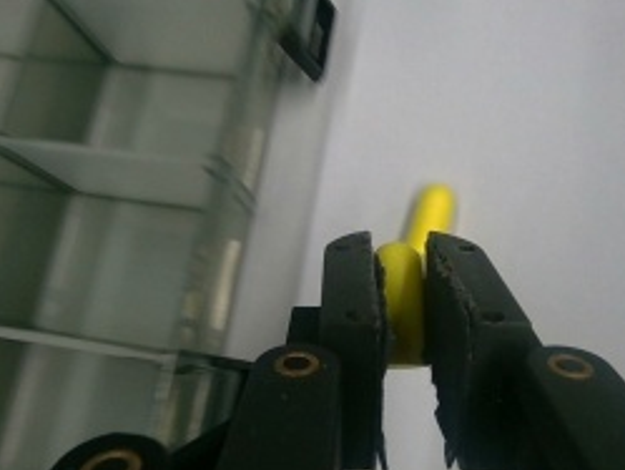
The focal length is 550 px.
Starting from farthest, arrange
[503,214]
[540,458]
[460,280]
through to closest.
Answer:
[503,214], [460,280], [540,458]

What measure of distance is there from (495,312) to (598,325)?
0.331ft

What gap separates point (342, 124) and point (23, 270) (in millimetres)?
111

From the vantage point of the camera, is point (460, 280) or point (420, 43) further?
point (420, 43)

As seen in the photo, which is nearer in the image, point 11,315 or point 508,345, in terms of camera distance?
point 508,345

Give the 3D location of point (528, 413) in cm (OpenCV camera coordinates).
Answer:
(2.7, 2.3, 6.7)

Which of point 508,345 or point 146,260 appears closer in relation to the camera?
point 508,345

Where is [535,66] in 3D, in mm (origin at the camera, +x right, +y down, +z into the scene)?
(76, -57, 179)

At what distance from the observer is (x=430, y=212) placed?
0.525ft

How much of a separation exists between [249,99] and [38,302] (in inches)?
3.74

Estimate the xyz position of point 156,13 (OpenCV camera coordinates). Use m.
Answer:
(-0.045, -0.065, 0.163)

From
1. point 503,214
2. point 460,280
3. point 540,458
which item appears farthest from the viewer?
point 503,214

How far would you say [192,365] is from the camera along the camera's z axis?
0.133 metres

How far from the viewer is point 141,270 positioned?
0.585ft

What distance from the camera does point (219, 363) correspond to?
0.458 ft

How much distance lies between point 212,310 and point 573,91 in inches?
5.30

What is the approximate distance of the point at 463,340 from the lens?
75mm

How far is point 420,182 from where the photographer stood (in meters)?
0.175

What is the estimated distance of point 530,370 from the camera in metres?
0.068

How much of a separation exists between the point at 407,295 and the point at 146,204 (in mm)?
113

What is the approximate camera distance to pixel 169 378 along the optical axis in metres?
0.129

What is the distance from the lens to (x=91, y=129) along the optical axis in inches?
7.58

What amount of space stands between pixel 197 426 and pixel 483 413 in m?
0.080
